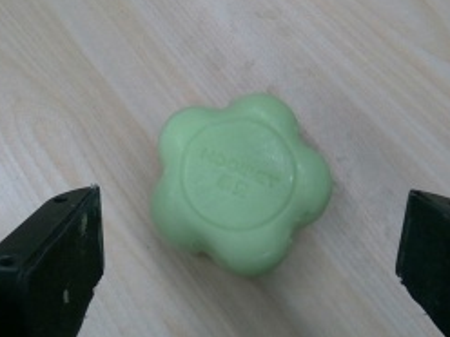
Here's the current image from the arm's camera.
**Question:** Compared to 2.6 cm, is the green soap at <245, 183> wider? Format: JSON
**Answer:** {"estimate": true}

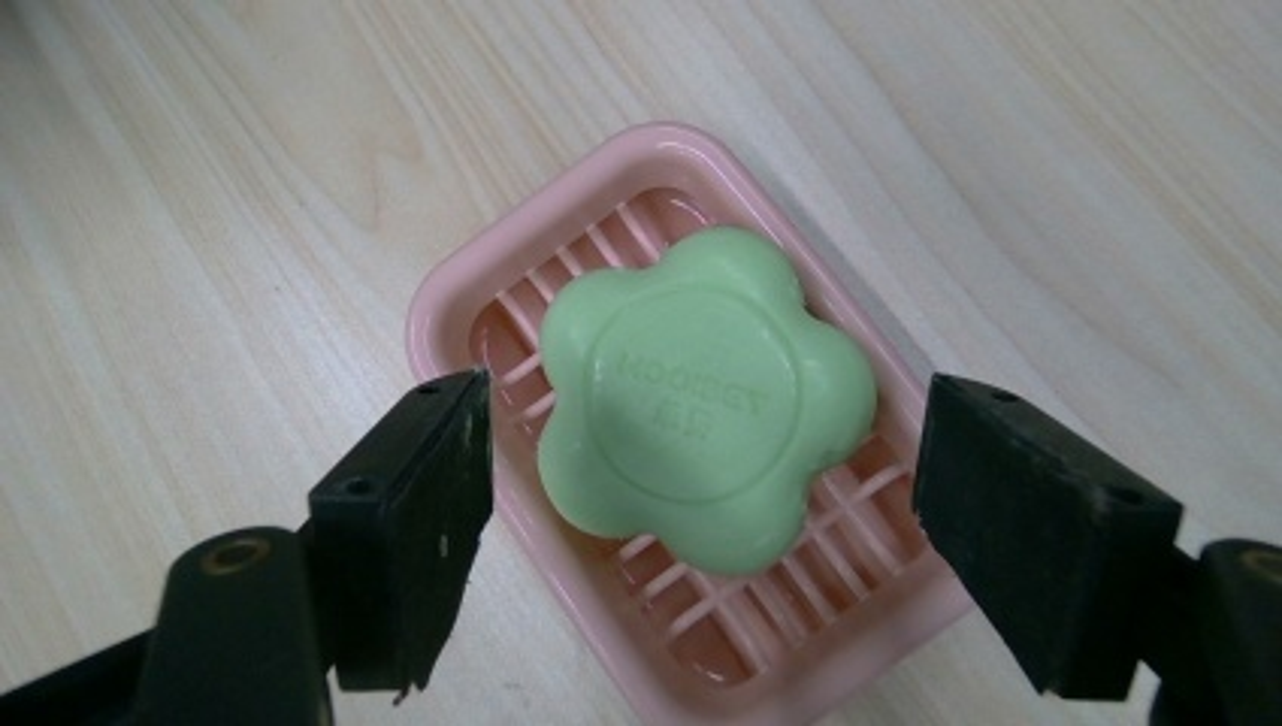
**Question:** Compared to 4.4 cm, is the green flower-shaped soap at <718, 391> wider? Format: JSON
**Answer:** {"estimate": true}

